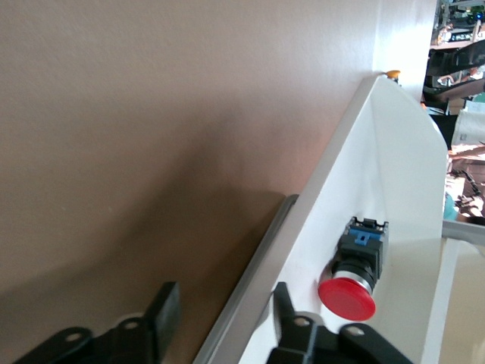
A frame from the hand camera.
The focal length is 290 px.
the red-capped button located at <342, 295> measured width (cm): 4.0
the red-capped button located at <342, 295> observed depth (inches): 8.1
